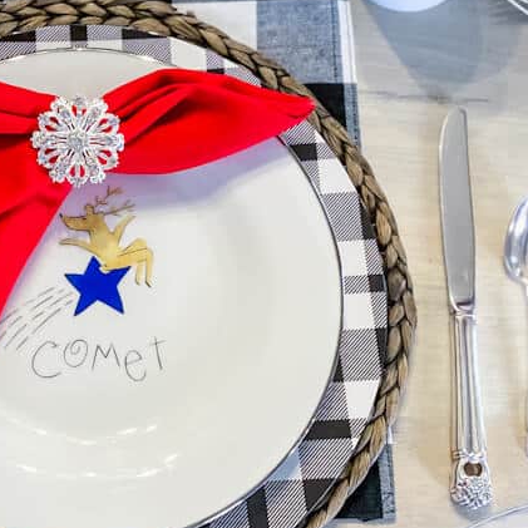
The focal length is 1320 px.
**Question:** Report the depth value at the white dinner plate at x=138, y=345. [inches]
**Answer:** Roughly 28.4 in from the viewpoint.

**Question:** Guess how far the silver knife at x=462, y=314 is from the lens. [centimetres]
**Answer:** About 75.7 cm from the camera.

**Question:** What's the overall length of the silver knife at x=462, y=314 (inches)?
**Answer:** About 9.0 in.

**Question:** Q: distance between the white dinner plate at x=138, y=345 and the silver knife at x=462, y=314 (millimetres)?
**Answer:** Around 192 mm, point to point.

